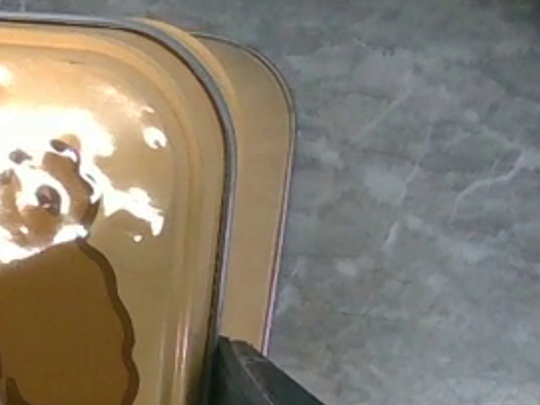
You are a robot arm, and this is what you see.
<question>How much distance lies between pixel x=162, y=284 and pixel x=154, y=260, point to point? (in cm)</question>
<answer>0.4 centimetres</answer>
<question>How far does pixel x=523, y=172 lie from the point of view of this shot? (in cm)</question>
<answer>17.9 centimetres</answer>
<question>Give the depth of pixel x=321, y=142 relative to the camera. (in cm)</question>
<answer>18.6 centimetres</answer>
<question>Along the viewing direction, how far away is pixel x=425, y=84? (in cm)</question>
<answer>18.1 centimetres</answer>
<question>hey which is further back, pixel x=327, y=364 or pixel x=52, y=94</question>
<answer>pixel x=327, y=364</answer>
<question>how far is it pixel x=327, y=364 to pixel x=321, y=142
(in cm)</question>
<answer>4.7 centimetres</answer>
